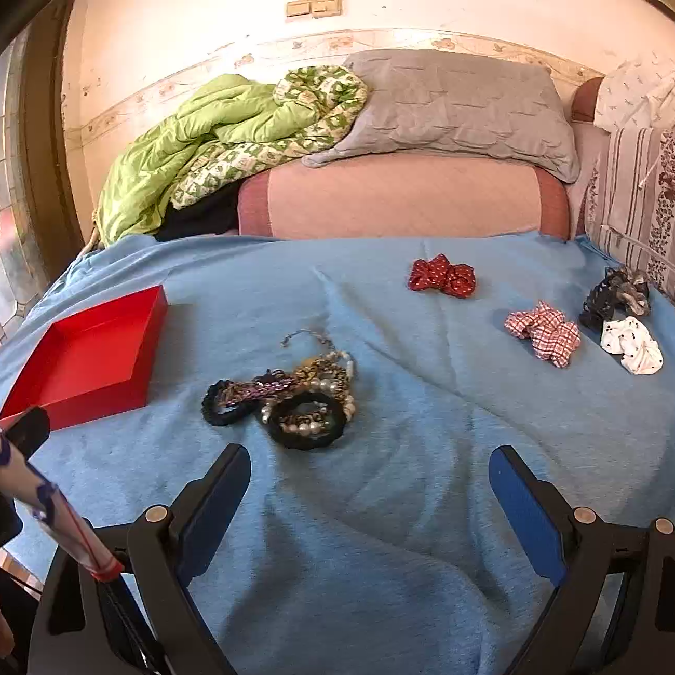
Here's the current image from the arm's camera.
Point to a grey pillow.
(459, 109)
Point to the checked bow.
(544, 333)
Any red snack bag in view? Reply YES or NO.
NO.
